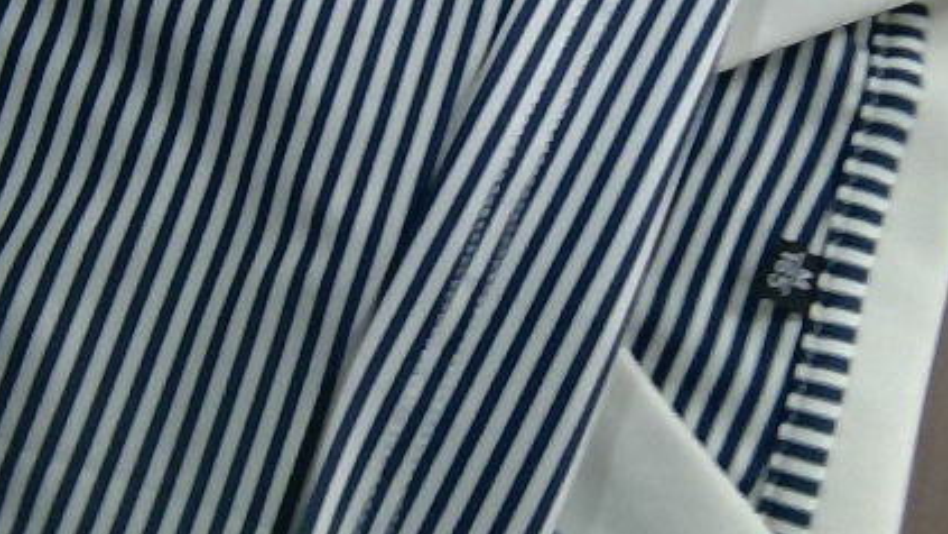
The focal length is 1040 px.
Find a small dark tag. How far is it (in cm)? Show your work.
Pixel: (787, 277)
Opposite edges: (776, 302), (804, 246)
Span in the image = sqrt((804 - 776)^2 + (302 - 246)^2) = 63 px
Physical span ≈ 1.4 cm
Depth = focal length * physical span / span in the image = 1040 * 1.4 / 63 = 23.1 cm
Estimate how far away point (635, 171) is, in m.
0.22
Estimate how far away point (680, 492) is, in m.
0.21
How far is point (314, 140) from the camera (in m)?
0.22
